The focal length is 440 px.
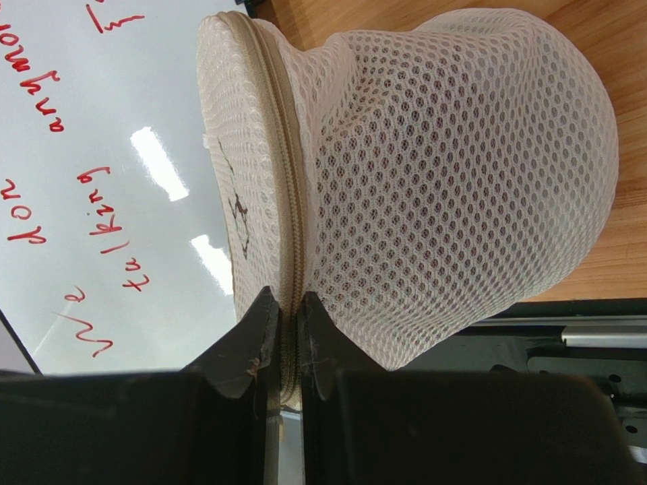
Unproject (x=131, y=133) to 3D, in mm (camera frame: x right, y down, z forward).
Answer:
(-141, -80, 308)

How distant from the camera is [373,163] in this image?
13.7 centimetres

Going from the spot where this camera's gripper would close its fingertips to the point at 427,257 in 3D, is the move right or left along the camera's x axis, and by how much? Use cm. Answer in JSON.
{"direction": "right", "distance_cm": 4.7}

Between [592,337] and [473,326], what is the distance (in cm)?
8.0

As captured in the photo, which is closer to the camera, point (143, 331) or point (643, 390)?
point (643, 390)

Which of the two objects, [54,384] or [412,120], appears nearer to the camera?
[54,384]

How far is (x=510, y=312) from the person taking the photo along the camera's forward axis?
322 millimetres

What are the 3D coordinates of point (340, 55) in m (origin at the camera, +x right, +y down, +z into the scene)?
(0.005, -0.061, 0.141)

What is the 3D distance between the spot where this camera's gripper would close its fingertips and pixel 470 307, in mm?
73

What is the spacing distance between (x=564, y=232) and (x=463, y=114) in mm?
71

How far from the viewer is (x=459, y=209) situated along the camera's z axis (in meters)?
0.154

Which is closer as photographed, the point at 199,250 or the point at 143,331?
the point at 199,250

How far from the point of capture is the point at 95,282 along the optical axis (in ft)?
1.149

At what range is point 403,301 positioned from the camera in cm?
15.5

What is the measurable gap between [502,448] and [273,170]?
0.331 feet

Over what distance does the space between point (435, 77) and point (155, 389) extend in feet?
0.461

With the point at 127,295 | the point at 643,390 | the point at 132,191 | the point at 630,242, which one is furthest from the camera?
the point at 127,295

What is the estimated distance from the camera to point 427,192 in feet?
0.481

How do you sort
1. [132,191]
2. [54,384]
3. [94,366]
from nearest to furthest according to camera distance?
1. [54,384]
2. [132,191]
3. [94,366]

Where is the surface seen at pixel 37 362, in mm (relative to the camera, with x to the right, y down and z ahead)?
(-264, 111, 379)

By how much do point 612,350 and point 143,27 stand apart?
36.8 cm

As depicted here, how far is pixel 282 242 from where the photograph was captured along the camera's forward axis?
12.7 centimetres

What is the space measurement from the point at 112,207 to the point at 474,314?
27.5 centimetres

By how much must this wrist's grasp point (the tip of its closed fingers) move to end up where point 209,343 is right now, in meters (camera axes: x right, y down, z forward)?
(-0.089, 0.072, 0.228)

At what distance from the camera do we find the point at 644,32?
0.676 ft

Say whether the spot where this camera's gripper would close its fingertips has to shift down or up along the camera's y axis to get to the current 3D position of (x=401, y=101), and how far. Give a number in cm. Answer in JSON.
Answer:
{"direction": "up", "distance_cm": 6.2}

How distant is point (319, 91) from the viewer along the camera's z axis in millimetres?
129
